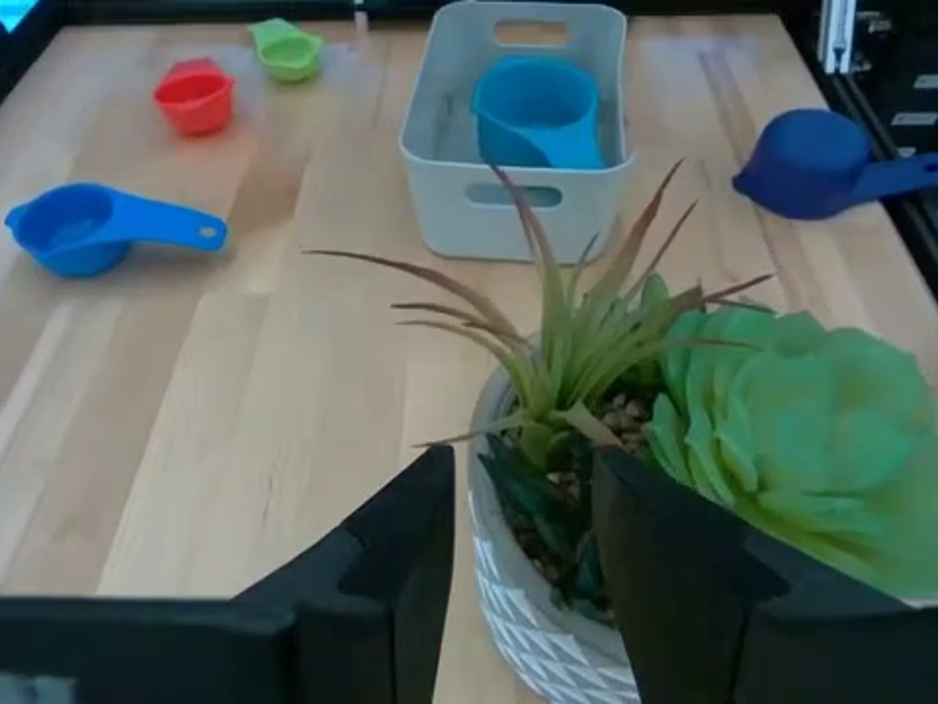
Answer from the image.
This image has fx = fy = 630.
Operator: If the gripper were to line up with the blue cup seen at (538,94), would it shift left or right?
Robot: right
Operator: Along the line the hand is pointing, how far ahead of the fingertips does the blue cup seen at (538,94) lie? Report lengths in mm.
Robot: 407 mm
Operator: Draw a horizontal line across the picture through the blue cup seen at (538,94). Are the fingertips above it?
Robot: no
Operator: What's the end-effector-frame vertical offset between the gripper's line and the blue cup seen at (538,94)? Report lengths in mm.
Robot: up 79 mm
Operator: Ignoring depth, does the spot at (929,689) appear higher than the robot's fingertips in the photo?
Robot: no
